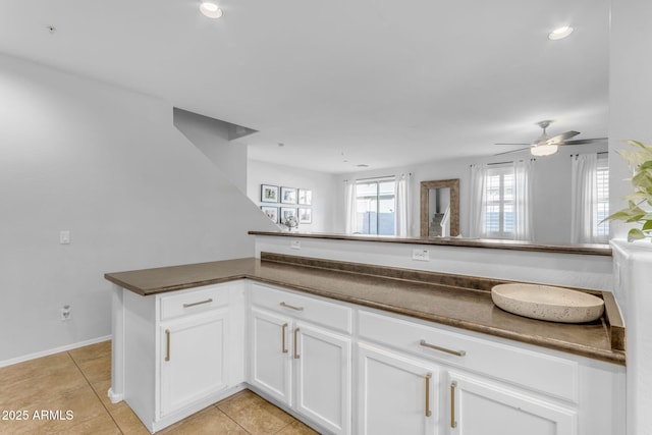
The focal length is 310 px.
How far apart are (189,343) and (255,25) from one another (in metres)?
2.16

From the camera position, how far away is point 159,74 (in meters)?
2.88

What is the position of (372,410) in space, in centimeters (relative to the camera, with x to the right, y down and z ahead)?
(22, 91, 146)

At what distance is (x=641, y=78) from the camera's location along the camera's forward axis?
1271mm

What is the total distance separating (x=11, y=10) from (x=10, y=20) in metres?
0.16

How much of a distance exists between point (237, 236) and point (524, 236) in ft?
17.6

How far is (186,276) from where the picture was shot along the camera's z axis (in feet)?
6.63

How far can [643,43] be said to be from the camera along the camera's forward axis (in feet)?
4.17

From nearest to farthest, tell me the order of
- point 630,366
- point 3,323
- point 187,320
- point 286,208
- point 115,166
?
point 630,366 < point 187,320 < point 3,323 < point 115,166 < point 286,208

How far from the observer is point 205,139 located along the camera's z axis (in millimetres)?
4680

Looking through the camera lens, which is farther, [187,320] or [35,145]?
[35,145]

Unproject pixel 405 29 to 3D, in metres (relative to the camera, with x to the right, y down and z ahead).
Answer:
(0.57, -1.35, 2.20)

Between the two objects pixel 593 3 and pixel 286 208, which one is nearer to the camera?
pixel 593 3

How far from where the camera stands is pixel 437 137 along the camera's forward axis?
503cm

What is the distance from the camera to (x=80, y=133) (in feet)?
9.68

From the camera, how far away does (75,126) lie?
9.58 feet

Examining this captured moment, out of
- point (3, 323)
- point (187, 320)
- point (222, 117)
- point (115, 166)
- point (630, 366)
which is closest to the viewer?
point (630, 366)

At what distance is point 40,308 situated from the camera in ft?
9.09

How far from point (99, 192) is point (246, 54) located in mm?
2010

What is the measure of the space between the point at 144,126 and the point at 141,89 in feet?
1.27

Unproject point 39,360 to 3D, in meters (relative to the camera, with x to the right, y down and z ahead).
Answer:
(-2.52, 1.26, 2.71)

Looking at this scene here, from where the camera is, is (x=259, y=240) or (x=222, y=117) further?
(x=222, y=117)

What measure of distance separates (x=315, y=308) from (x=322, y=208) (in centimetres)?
707
